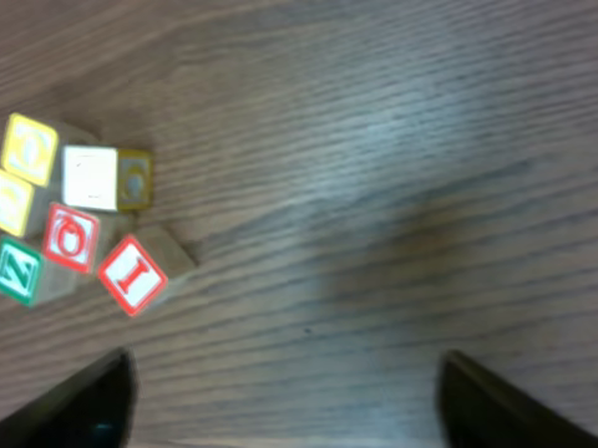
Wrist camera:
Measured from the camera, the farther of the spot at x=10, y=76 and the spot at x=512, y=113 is the spot at x=10, y=76.
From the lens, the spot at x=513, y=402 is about 2.7 in away.
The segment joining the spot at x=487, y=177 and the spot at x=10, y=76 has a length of 10.6 in.
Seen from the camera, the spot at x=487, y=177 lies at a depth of 6.9 in.
